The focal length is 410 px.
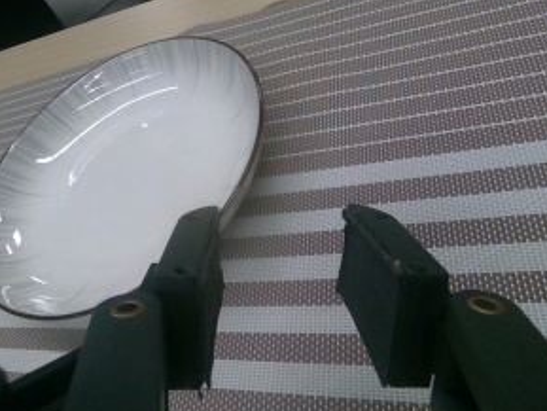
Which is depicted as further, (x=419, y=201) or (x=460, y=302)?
(x=419, y=201)

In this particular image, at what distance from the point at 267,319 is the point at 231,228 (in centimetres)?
5.2

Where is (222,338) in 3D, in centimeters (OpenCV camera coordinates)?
(-2.2, 5.8, 17.7)

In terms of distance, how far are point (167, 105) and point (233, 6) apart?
11.3 centimetres

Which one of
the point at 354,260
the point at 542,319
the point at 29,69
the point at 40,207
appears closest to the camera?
the point at 354,260

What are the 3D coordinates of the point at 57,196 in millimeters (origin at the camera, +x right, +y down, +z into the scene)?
(-139, -6, 256)

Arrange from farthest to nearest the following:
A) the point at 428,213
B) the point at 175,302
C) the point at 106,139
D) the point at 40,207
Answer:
the point at 106,139, the point at 40,207, the point at 428,213, the point at 175,302

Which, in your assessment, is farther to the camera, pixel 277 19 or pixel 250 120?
pixel 277 19

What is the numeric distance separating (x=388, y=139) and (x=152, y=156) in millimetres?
137

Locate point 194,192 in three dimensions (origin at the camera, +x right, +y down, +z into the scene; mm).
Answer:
(-43, -7, 221)

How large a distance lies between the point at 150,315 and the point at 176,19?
33.5 centimetres

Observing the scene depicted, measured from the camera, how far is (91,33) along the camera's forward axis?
385 mm

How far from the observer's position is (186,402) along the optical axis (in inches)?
6.59

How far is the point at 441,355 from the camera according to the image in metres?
0.07

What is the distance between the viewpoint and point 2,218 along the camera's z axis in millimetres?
235

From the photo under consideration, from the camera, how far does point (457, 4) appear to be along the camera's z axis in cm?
24.0

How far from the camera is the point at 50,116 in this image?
0.27m

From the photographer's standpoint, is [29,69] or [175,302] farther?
[29,69]

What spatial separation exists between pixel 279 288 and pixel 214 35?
21.3 cm

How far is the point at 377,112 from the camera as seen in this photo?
21.7cm

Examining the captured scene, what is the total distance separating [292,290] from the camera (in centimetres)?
17.9

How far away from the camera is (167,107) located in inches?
10.42

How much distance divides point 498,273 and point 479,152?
0.06 meters
